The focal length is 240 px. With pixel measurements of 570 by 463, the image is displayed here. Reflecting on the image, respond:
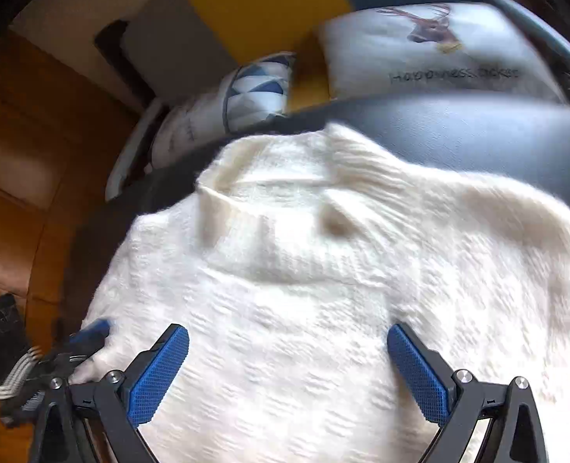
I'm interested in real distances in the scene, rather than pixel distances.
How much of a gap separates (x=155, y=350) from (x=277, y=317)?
0.266ft

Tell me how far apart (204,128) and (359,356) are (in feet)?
2.154

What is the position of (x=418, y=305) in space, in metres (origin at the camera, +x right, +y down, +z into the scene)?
(0.069, 0.037, 0.106)

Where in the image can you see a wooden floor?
(11, 199)

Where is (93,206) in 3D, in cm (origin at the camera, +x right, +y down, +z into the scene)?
(-103.3, -16.5, 98.3)

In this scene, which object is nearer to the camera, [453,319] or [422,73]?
[453,319]

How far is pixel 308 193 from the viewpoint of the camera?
17.4 centimetres

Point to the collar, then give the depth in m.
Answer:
(272, 230), 0.168 m

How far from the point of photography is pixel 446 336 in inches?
3.59

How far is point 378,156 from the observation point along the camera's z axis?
144mm

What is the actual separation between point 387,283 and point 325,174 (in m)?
0.090

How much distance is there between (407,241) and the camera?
12.3 cm

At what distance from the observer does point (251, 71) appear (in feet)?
1.859

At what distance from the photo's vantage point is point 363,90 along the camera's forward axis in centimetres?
37.1

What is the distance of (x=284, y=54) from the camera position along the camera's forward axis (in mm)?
534

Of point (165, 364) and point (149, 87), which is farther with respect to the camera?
point (149, 87)

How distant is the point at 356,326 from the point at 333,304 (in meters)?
0.019

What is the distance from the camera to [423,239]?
0.390 feet

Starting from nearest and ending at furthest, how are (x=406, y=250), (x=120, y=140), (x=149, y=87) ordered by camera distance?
(x=406, y=250) → (x=149, y=87) → (x=120, y=140)
